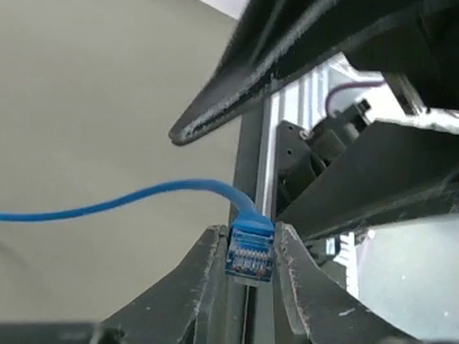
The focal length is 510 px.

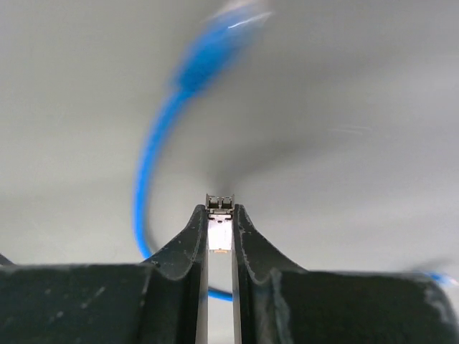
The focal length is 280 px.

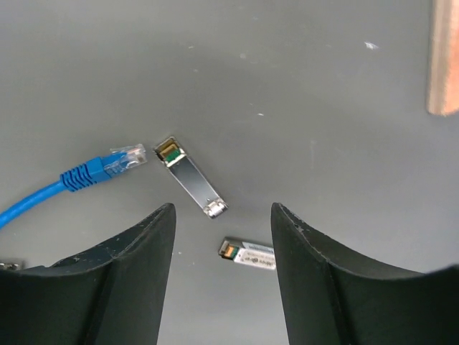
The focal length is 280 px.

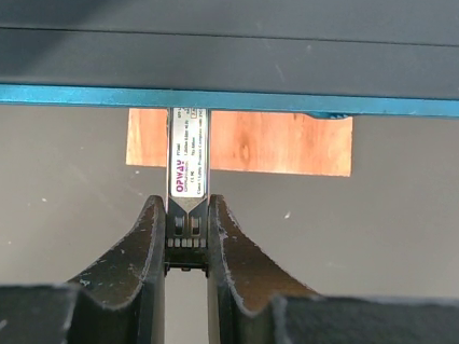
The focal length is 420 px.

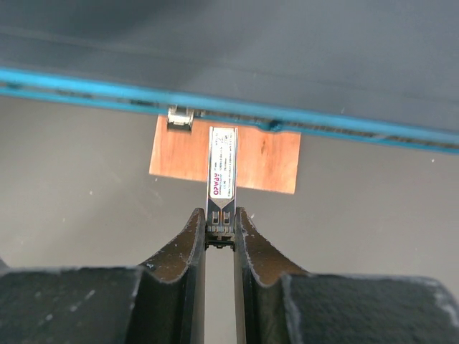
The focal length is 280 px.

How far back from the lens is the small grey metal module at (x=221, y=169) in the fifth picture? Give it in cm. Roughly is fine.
The depth of the small grey metal module at (x=221, y=169) in the fifth picture is 13 cm.
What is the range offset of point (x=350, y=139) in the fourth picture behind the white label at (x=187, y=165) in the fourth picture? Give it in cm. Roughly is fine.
The depth of point (x=350, y=139) in the fourth picture minus the depth of the white label at (x=187, y=165) in the fourth picture comes out to 30 cm.
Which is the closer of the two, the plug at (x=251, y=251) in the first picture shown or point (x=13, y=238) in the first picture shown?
Of the plug at (x=251, y=251) in the first picture shown and point (x=13, y=238) in the first picture shown, the lower depth value goes to the plug at (x=251, y=251) in the first picture shown.
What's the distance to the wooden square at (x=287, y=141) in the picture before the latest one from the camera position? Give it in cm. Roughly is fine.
From the lens, the wooden square at (x=287, y=141) in the picture before the latest one is about 42 cm away.
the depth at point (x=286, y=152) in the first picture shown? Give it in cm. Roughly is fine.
The distance between the lens and point (x=286, y=152) in the first picture shown is 61 cm.
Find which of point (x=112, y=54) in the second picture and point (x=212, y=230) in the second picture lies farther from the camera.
Of point (x=112, y=54) in the second picture and point (x=212, y=230) in the second picture, the one sitting further away is point (x=212, y=230) in the second picture.
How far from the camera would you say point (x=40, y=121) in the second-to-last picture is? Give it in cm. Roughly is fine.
In camera coordinates, point (x=40, y=121) in the second-to-last picture has a depth of 40 cm.
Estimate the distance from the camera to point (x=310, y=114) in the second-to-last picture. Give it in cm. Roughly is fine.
From the lens, point (x=310, y=114) in the second-to-last picture is about 13 cm away.
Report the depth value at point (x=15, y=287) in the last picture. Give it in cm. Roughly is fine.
Seen from the camera, point (x=15, y=287) in the last picture lies at a depth of 3 cm.
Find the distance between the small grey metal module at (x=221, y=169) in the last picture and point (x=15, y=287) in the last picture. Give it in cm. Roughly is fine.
A straight line from the small grey metal module at (x=221, y=169) in the last picture to point (x=15, y=287) in the last picture would be 10 cm long.
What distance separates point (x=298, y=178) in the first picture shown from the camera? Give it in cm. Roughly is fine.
From the lens, point (x=298, y=178) in the first picture shown is about 56 cm away.
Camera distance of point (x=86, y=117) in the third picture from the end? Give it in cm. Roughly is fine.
From the lens, point (x=86, y=117) in the third picture from the end is about 14 cm away.
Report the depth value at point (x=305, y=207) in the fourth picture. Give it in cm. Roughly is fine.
Relative to the camera, point (x=305, y=207) in the fourth picture sits at a depth of 43 cm.
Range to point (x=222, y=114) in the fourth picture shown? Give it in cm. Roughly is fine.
The estimated depth of point (x=222, y=114) in the fourth picture shown from the camera is 41 cm.
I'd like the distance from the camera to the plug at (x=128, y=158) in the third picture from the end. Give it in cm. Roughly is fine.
The plug at (x=128, y=158) in the third picture from the end lies at roughly 15 cm from the camera.
